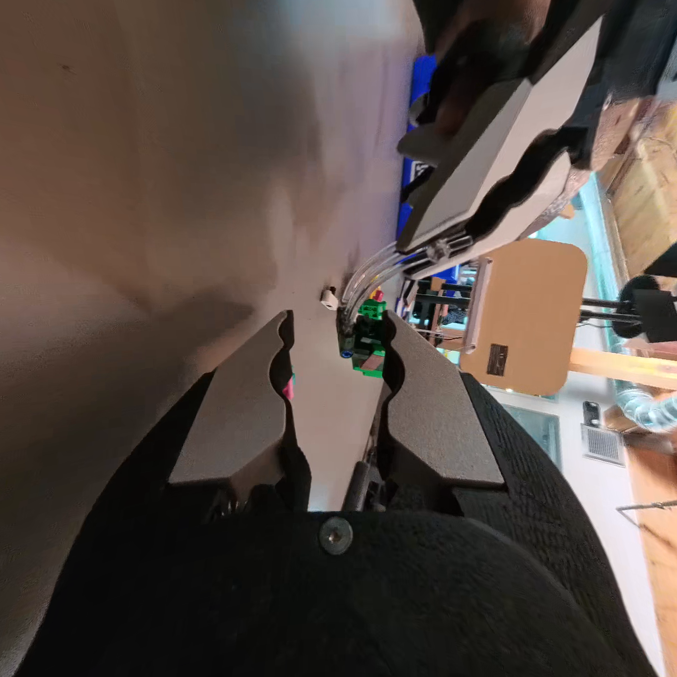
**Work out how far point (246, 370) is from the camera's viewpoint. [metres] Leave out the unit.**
0.095

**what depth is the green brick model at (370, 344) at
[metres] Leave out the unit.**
0.144

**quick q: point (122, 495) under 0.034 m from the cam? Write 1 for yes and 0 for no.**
0

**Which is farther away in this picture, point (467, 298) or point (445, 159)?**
point (467, 298)

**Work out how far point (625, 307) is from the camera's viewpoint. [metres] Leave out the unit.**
1.797

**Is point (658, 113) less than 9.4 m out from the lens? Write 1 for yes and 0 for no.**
1

